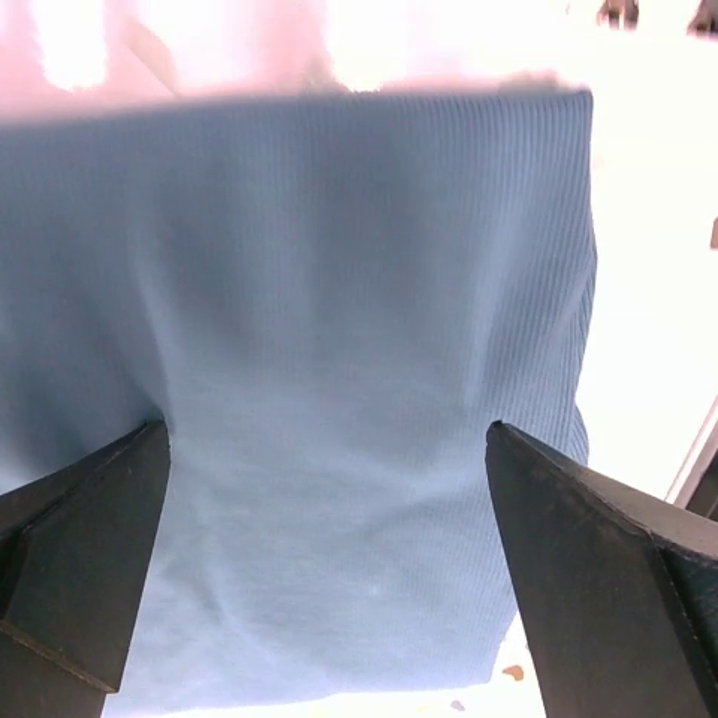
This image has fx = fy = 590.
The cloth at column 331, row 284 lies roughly 4 centimeters from the fingertips.
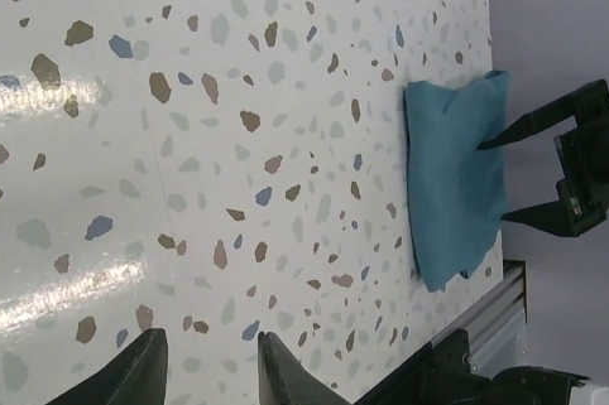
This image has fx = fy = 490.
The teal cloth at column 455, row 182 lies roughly 44 centimeters from the fingertips.
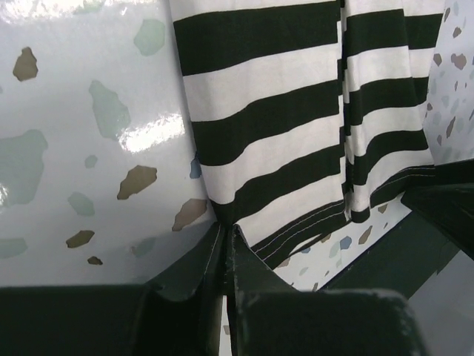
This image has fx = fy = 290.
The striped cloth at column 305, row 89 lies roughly 8 centimeters from the fingertips.
